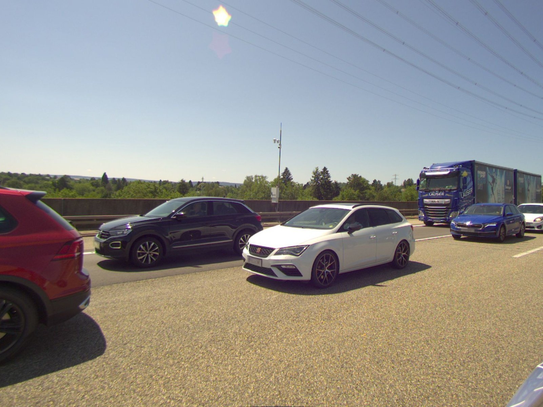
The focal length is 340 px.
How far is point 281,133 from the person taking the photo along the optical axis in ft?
68.3

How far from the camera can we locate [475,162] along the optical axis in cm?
2010

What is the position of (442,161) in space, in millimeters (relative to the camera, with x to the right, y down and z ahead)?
(11060, -2612, 21627)

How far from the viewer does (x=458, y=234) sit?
13532 mm

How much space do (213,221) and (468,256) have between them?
6.82m

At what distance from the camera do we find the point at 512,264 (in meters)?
8.01

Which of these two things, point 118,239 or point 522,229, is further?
point 522,229

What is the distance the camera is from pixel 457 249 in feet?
33.8

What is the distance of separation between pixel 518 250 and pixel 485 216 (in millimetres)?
2780

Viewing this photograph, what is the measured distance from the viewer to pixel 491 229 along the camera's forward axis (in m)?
12.3

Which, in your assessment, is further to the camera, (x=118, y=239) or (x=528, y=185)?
(x=528, y=185)

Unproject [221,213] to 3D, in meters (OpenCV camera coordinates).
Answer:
(-1.27, 0.25, 8.55)

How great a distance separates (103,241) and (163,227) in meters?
1.27

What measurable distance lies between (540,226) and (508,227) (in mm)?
5284

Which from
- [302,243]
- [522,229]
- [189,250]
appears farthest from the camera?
[522,229]

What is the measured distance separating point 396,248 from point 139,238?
221 inches

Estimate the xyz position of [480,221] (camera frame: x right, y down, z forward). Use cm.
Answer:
(783, 67, 1251)

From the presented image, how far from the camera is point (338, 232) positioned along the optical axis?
612 cm

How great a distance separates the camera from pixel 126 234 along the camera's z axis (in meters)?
7.14

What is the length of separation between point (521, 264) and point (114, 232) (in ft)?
30.6

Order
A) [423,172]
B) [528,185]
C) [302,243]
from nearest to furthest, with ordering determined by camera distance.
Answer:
1. [302,243]
2. [423,172]
3. [528,185]

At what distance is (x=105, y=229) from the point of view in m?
7.50

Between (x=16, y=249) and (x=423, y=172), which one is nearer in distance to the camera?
(x=16, y=249)
